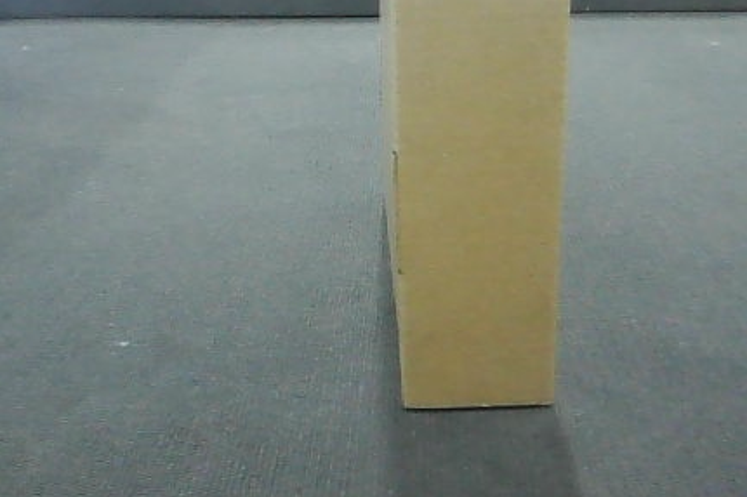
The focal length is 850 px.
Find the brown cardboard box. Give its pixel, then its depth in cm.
(476, 18), 25.6 cm
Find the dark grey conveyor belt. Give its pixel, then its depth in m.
(115, 299), 0.407 m
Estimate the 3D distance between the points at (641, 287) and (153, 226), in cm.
27.1
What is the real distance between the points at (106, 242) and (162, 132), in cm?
20.9
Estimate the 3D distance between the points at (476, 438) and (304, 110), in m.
0.47
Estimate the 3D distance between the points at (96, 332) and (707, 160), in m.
0.41
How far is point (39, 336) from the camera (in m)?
0.38
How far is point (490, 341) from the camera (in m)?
0.30
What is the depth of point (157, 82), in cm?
80.2
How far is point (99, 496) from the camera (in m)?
0.28
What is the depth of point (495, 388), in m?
0.30
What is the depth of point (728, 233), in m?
0.46
